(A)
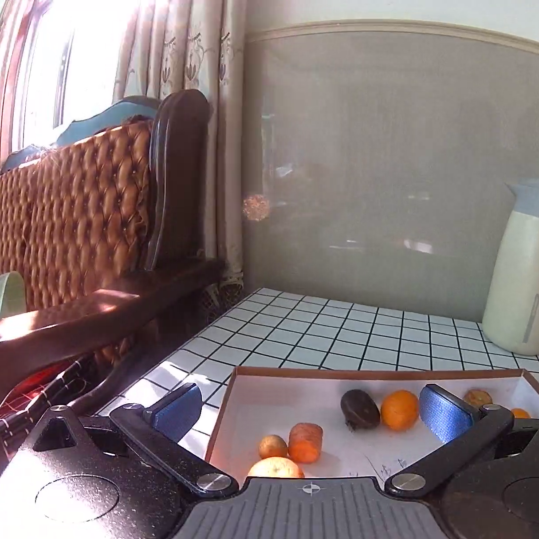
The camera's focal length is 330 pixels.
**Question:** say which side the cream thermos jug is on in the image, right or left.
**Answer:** right

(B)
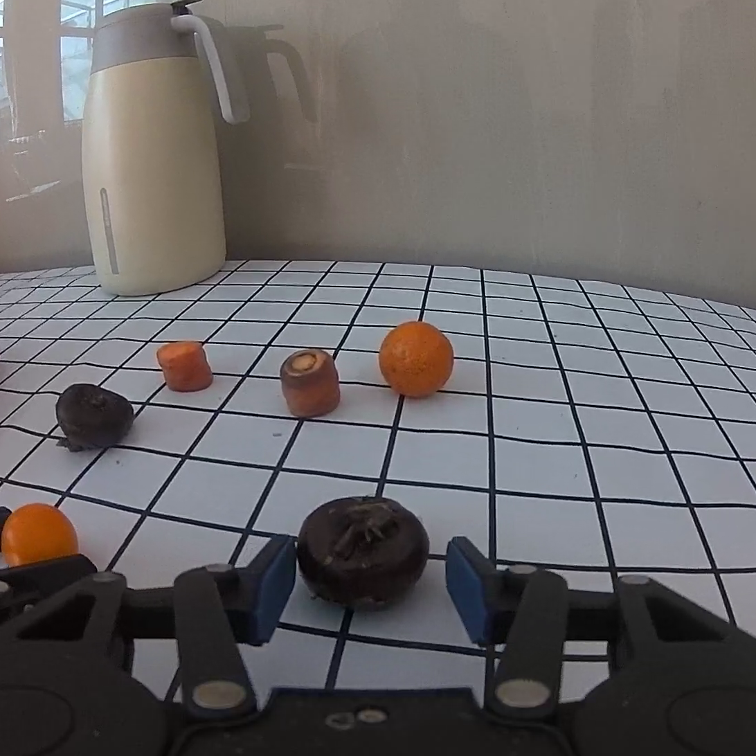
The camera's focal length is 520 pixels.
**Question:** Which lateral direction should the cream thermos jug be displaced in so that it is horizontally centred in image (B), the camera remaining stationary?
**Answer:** right

